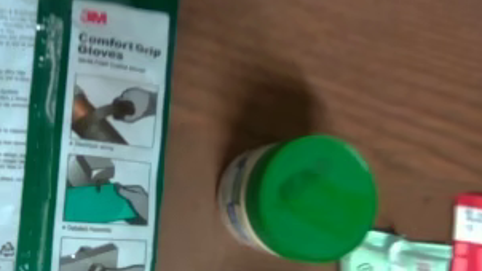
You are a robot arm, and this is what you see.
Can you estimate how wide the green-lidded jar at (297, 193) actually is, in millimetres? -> 62
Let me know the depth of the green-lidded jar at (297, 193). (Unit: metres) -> 0.264
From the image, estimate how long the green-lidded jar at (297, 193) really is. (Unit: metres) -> 0.091
